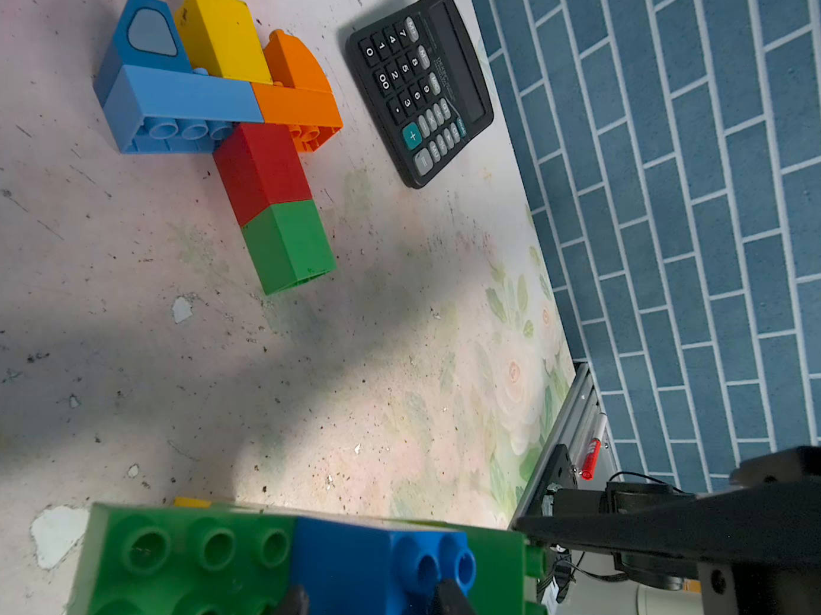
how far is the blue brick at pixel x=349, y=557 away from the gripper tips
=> The fingertips are 0.8 cm from the blue brick at pixel x=349, y=557.
